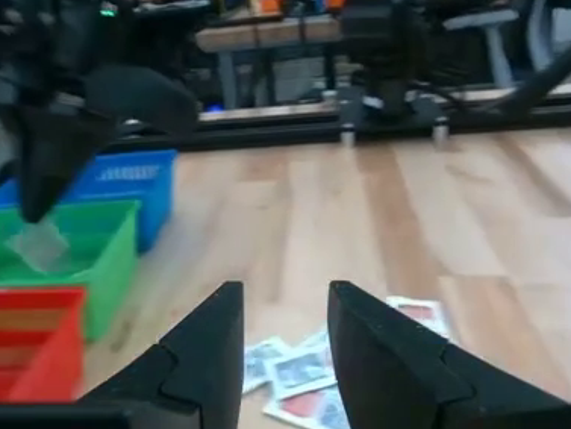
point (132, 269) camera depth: 36.9 centimetres.
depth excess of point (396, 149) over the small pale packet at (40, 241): 22.2 centimetres.
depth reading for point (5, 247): 39.4 centimetres.
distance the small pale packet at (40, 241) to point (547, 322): 34.3 centimetres.
